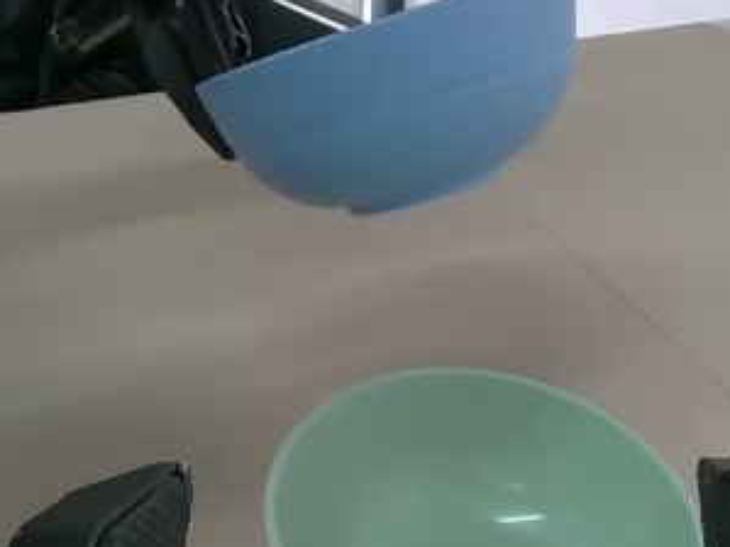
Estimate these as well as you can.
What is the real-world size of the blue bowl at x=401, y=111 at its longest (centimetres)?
11.0 centimeters

